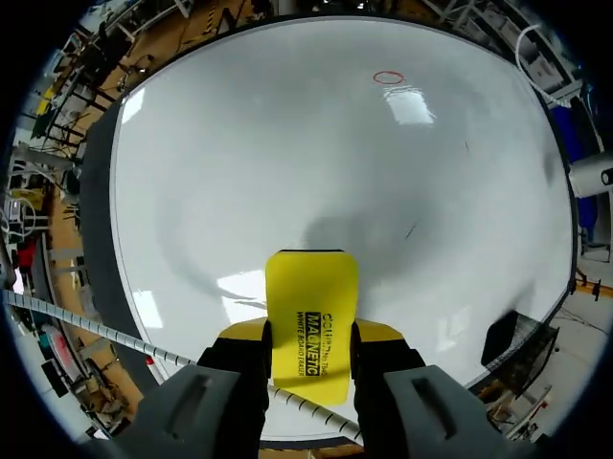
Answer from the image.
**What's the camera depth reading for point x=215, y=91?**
16.5 cm

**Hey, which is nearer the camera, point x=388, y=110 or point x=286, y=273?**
point x=286, y=273

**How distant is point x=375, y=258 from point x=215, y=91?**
24.4 cm

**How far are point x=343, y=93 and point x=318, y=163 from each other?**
8.4 cm

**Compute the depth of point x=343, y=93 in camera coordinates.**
16.3 cm

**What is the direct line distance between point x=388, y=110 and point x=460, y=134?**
9.2 cm

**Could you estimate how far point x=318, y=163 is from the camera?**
16.6 cm

